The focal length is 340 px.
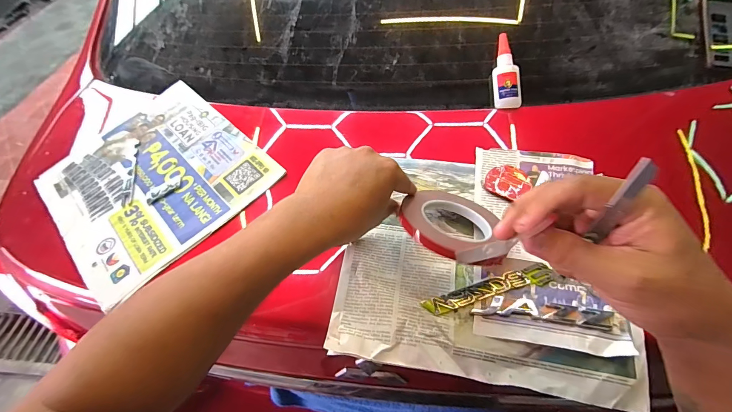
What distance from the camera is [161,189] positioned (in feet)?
1.63

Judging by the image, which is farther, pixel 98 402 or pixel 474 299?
pixel 474 299

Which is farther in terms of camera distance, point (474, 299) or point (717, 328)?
point (474, 299)

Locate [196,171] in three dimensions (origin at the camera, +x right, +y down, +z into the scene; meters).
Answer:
(-0.255, -0.052, 0.508)

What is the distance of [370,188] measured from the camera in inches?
12.09

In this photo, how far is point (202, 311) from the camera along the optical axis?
0.848 ft

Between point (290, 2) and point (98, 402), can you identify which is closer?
point (98, 402)

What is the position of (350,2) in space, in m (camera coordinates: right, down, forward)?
(-0.027, -0.349, 0.577)

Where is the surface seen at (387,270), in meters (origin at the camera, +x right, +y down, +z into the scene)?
(0.025, 0.076, 0.395)

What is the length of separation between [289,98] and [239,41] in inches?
5.82

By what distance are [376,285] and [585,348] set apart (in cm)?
21.7

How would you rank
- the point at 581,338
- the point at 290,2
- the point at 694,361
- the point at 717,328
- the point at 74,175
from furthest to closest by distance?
1. the point at 290,2
2. the point at 74,175
3. the point at 581,338
4. the point at 694,361
5. the point at 717,328

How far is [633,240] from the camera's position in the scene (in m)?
0.21

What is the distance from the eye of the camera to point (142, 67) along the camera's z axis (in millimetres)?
649

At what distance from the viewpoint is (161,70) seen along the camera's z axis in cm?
64.2

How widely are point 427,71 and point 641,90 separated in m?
0.34

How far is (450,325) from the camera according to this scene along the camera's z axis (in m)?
0.35

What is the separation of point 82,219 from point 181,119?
8.29 inches

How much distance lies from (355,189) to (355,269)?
5.06 inches

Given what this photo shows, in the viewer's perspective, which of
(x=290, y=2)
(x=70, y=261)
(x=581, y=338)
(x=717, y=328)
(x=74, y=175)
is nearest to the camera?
(x=717, y=328)

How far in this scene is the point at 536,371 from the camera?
32.9cm

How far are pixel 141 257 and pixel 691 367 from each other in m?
0.55

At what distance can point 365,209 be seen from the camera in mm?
309
